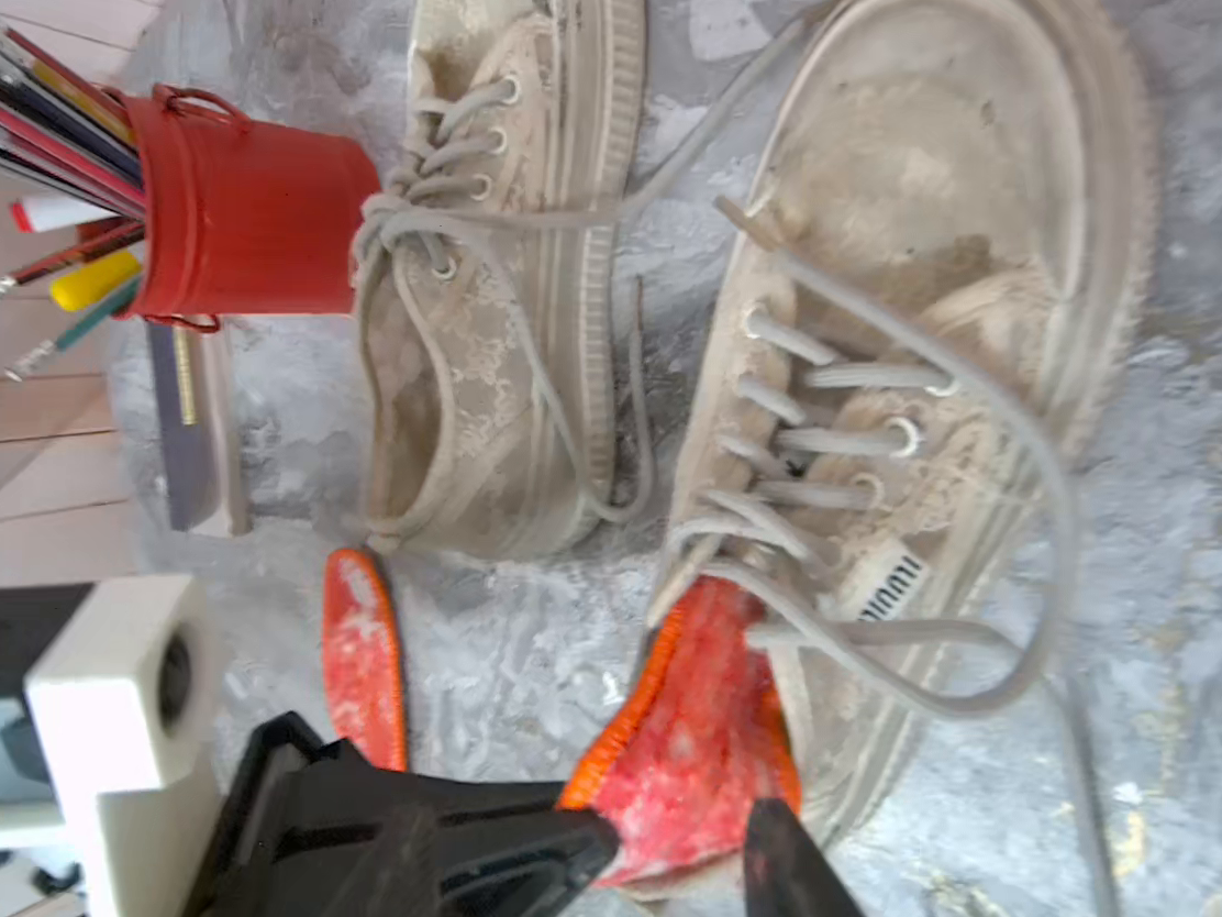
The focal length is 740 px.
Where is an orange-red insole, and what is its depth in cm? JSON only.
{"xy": [691, 753], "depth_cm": 17.2}
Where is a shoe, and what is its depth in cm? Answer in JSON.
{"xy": [487, 235], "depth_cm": 23.8}
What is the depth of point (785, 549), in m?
0.184
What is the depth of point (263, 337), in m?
0.500
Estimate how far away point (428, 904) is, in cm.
7.3
